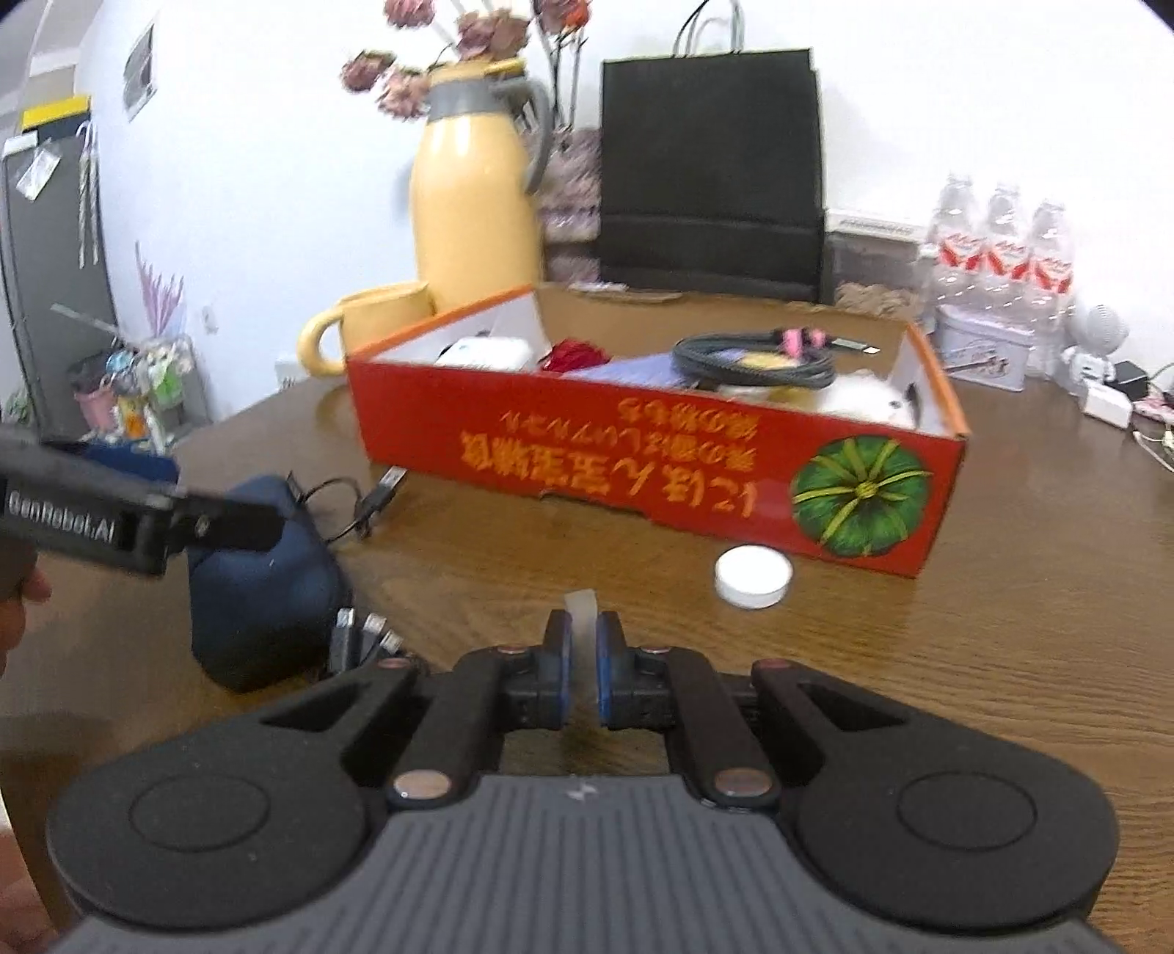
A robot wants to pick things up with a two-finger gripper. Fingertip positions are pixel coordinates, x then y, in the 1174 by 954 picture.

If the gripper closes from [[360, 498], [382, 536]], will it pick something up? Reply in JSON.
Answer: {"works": true}

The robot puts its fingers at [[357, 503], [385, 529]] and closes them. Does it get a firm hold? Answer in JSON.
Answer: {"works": true}

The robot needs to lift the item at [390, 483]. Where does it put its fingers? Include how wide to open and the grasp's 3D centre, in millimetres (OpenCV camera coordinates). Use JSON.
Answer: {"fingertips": [[348, 510], [400, 521]], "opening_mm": 37, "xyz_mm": [-111, 13, 272]}

